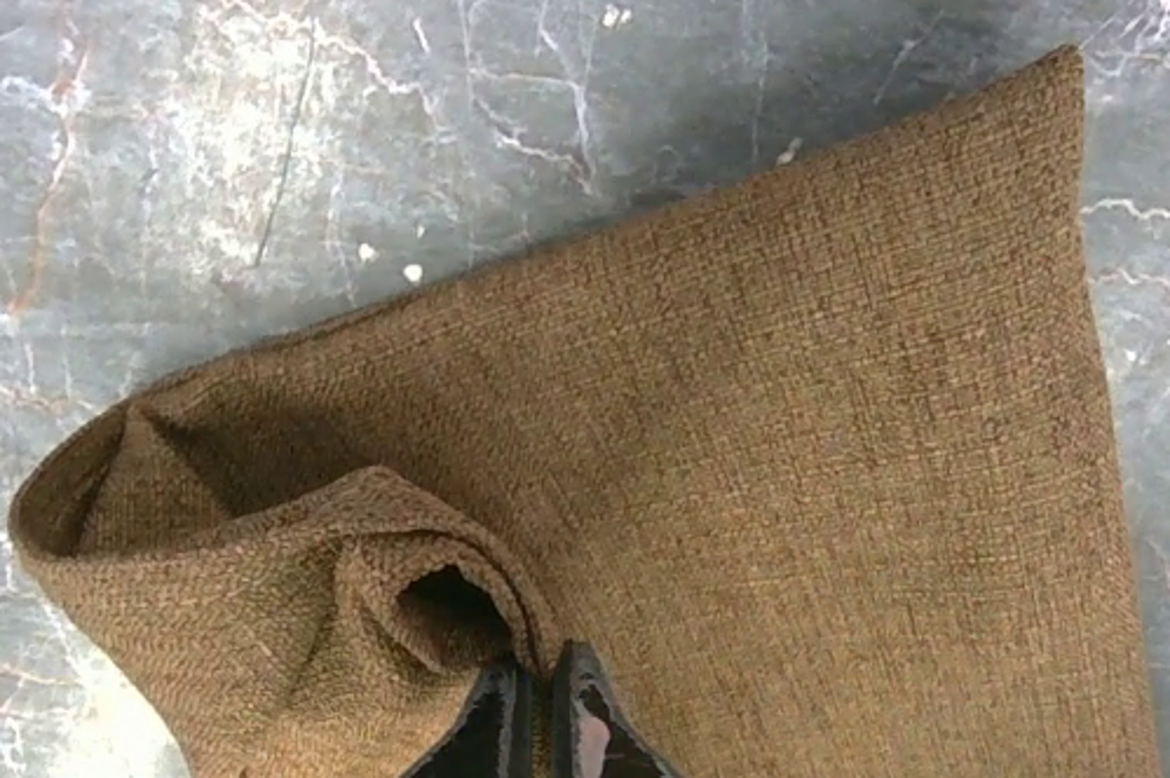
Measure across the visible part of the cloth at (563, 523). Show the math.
Actual span ≈ 15.7 cm
Edge pixels: (42, 585), (1113, 458)
Apparent span = √((1113 - 42)² + (585 - 458)²) = 1079 px
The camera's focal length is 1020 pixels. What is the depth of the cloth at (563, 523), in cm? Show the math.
Depth = focal length · actual span / apparent span = 1020 · 15.7 / 1079 = 14.8 cm
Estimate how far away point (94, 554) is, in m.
0.15
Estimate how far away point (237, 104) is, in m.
0.14
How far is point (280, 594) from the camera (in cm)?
14.0
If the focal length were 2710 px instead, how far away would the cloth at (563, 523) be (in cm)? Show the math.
Depth = focal length · actual span / apparent span = 2710 · 15.7 / 1079 = 39.4 cm
